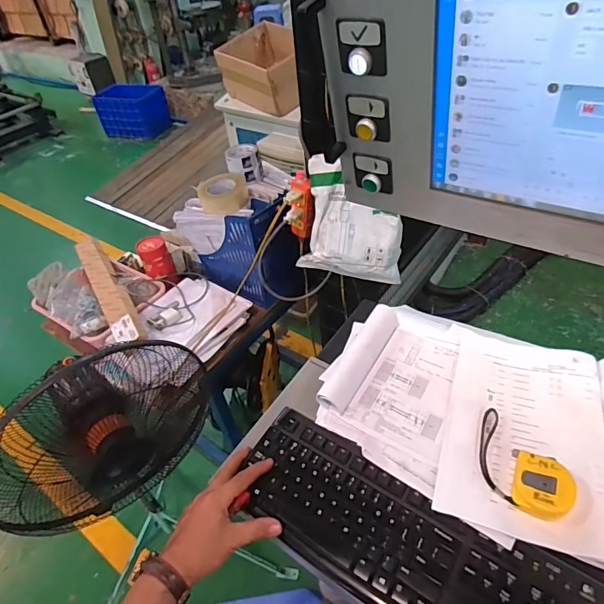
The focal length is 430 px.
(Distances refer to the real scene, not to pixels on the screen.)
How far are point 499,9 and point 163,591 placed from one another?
680 millimetres

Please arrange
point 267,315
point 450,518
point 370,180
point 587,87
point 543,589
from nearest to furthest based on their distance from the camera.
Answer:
point 587,87 < point 543,589 < point 450,518 < point 370,180 < point 267,315

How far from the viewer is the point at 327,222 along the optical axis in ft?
3.08

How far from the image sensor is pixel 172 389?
3.637ft

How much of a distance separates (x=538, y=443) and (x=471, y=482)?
0.363ft

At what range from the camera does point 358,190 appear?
2.207 feet

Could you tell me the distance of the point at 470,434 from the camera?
0.60m

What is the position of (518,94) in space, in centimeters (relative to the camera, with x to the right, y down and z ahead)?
(22.7, -21.8, 45.5)

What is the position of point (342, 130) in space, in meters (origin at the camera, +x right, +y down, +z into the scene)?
(0.057, -0.239, 0.604)

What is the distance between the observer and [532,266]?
2.58 metres

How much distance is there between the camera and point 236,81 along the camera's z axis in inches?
82.01

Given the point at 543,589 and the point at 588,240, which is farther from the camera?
the point at 588,240

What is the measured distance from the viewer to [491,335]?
75.3 centimetres

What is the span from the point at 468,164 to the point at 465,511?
43.2 cm

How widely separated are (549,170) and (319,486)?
0.48 meters

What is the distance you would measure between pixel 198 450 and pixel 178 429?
0.69m

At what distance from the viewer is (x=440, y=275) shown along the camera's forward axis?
2575mm

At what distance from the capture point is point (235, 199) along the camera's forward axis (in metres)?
1.15

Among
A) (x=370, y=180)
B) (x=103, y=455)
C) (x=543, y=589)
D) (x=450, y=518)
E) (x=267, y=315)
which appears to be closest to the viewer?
(x=543, y=589)

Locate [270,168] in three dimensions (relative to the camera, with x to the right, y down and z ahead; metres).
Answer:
(-0.098, -0.407, 1.325)

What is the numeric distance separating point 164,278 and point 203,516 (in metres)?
0.99

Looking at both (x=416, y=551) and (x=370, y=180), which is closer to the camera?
(x=416, y=551)

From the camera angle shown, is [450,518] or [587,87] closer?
[587,87]
